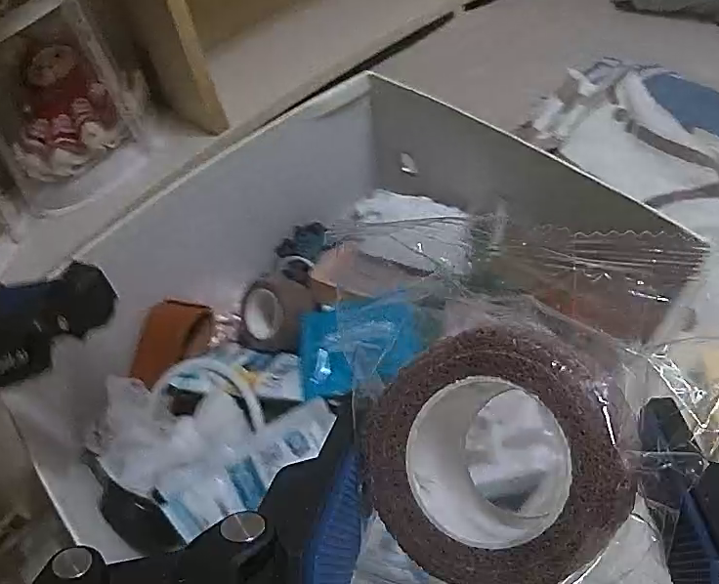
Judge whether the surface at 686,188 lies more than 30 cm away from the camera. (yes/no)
yes
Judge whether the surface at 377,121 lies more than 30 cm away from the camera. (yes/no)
yes
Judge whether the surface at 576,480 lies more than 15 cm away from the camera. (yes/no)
no
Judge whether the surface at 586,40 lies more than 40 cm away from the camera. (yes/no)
yes
